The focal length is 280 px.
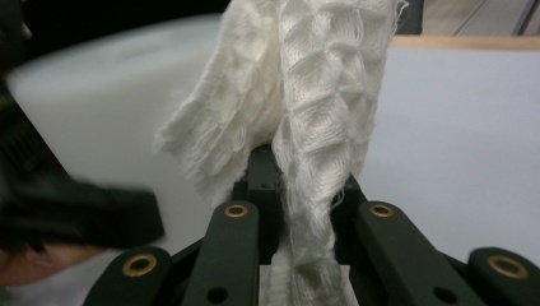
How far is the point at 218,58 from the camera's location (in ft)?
0.30

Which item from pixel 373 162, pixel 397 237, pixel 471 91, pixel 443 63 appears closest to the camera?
pixel 397 237

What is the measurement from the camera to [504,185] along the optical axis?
191 millimetres

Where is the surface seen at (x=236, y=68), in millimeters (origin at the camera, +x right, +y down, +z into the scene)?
(-11, -28, 91)

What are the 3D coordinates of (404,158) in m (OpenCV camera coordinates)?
(0.114, 0.005, 0.234)

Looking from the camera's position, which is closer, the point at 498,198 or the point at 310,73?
the point at 310,73

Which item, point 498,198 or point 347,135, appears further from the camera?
point 498,198

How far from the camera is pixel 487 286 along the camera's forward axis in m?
0.05

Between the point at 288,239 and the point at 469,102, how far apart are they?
271mm

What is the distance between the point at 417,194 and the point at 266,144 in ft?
0.51

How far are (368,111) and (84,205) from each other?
0.09 m

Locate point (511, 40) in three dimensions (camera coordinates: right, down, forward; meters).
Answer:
(0.320, -0.149, 0.365)

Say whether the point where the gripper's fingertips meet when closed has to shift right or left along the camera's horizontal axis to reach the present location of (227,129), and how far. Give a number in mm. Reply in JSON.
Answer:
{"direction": "left", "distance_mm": 23}

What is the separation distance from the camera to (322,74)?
0.08m

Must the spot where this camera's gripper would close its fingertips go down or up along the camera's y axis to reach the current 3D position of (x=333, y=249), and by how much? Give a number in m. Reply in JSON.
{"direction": "down", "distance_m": 0.020}

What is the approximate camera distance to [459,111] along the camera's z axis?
259 millimetres

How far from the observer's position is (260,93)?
9.2 centimetres

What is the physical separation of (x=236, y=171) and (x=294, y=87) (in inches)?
1.52

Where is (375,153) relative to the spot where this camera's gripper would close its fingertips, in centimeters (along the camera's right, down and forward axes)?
(8.5, -0.6, 13.5)

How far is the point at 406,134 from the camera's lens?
0.26 m

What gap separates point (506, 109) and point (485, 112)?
0.053 ft

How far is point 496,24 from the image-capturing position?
1683mm

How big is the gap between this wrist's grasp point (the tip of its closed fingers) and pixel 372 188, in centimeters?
13.2

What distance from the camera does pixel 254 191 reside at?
0.256ft

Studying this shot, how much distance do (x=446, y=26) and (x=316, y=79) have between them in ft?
7.73

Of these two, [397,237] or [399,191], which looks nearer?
[397,237]

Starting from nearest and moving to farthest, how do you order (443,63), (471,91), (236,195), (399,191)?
(236,195), (399,191), (471,91), (443,63)
